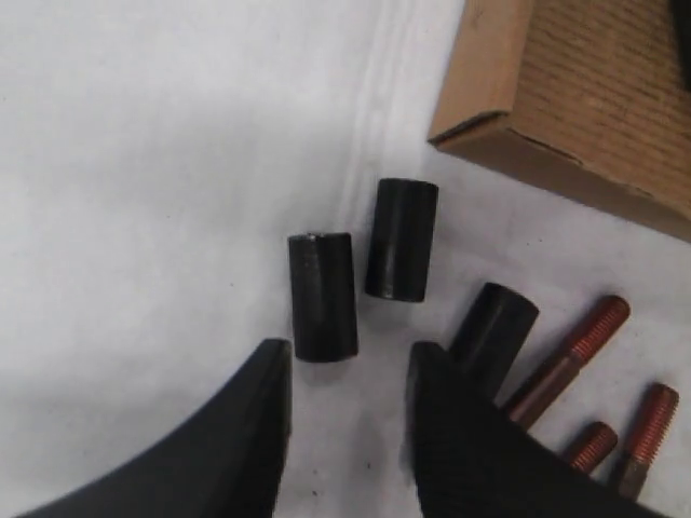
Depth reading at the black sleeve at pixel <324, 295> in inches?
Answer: 5.5
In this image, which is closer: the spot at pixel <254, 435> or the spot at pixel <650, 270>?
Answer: spot at pixel <254, 435>
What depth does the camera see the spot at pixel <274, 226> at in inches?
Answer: 6.0
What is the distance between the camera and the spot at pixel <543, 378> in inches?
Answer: 6.4
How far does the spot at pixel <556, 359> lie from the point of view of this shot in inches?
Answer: 6.5
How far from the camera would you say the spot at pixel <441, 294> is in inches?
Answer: 6.5
